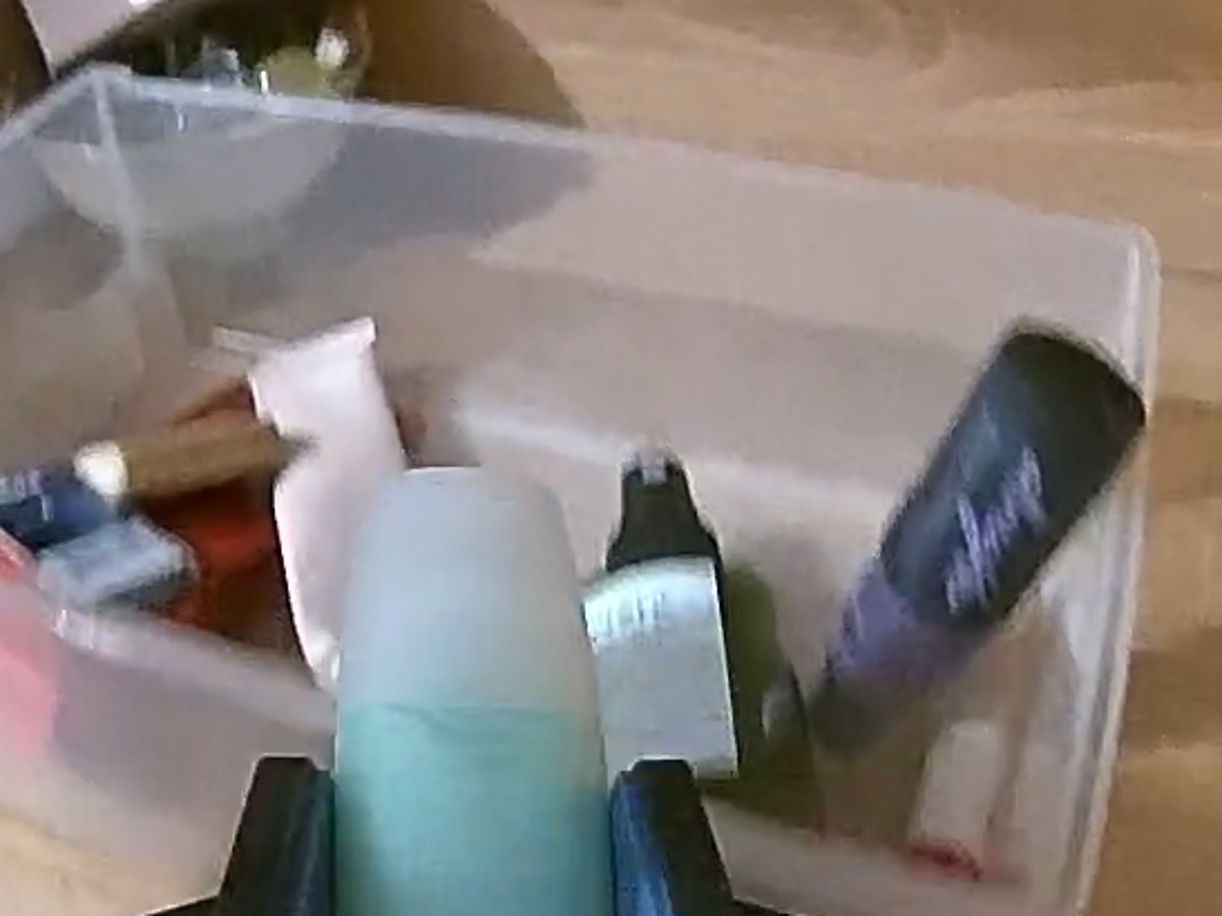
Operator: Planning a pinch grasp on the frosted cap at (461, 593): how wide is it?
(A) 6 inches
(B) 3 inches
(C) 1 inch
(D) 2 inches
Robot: C
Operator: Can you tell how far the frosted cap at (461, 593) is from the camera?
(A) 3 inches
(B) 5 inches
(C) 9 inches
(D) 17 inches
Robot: B
